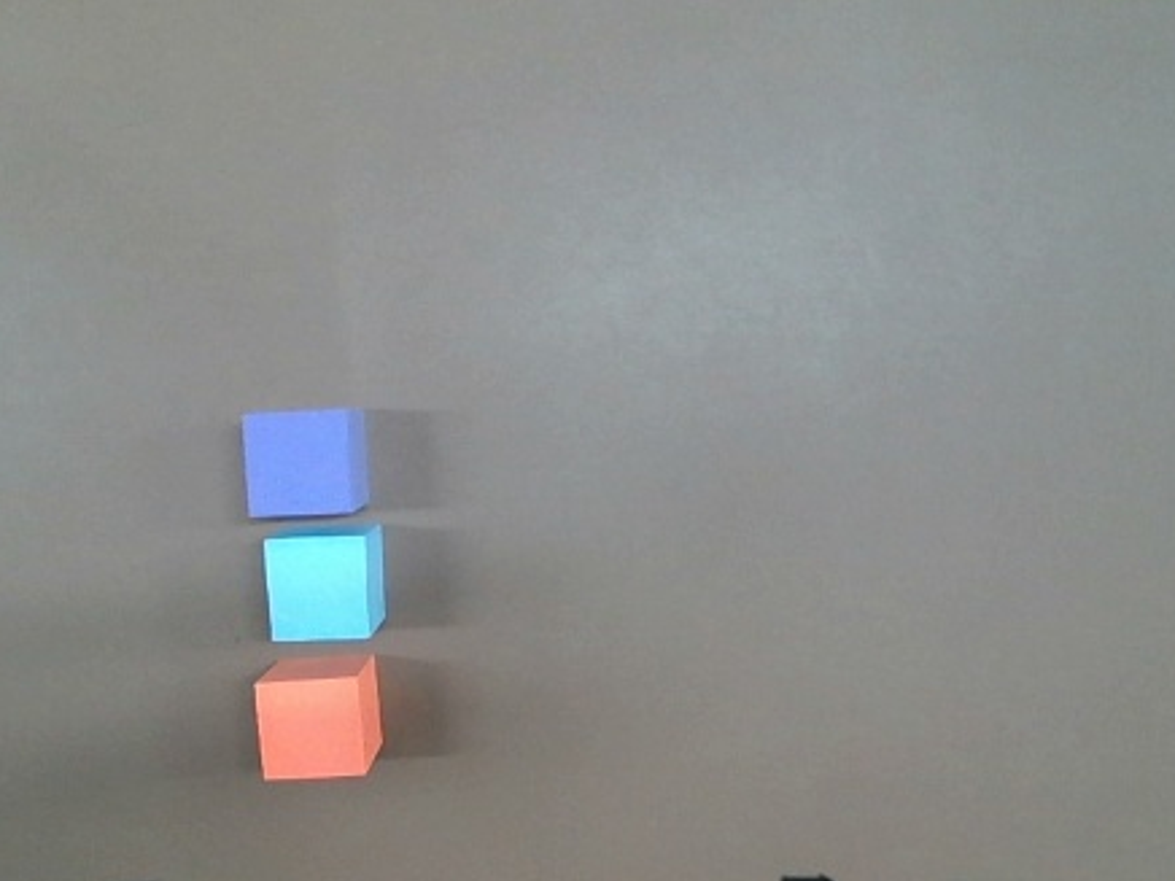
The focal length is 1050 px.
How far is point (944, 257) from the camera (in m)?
0.634
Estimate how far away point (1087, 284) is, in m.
0.634
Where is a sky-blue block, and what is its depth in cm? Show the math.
Location: (324, 569)
Opposite edges: (268, 583), (384, 583)
Apparent span = 384 - 268 = 116 px
Real span ≈ 6.7 cm
Depth = focal length · real span / apparent span = 1050 · 6.7 / 116 = 60.6 cm
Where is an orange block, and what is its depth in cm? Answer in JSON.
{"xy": [316, 704], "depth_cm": 61.6}
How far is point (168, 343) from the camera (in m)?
0.650
